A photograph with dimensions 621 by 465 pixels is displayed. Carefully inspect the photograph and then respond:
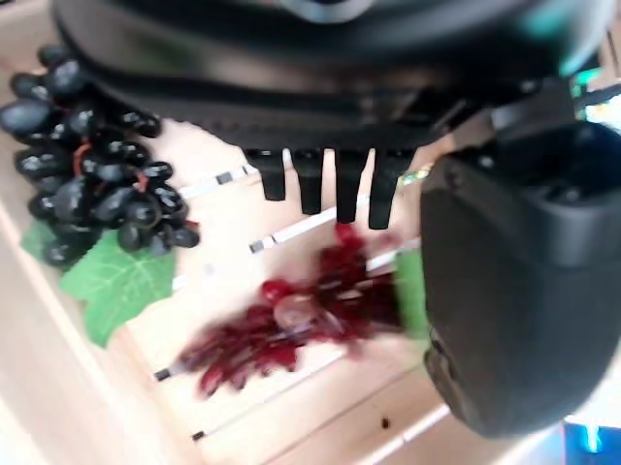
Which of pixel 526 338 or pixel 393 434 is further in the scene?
pixel 393 434

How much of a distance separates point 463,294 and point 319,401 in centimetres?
22.7

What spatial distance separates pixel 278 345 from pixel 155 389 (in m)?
0.098

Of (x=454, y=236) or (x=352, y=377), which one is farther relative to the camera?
(x=352, y=377)

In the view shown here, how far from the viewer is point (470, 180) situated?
6.7 centimetres

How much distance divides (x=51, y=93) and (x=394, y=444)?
331 millimetres

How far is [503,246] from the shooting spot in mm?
65

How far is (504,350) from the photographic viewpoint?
0.088 meters

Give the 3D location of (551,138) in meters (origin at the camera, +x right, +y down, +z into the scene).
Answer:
(0.046, -0.022, 0.060)

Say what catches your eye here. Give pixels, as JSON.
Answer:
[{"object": "black grapes", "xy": [97, 184]}, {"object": "red grapes", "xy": [291, 320]}]

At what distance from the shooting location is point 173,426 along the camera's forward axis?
223mm

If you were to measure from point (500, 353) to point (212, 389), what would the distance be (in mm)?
211

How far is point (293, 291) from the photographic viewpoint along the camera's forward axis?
9.67 inches

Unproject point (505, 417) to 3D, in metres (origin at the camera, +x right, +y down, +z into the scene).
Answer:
(0.062, 0.060, 0.102)

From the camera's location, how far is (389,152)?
100 millimetres

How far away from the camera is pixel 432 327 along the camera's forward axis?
4.41 inches

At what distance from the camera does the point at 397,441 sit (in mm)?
228

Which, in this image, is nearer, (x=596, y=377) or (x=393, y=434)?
(x=596, y=377)
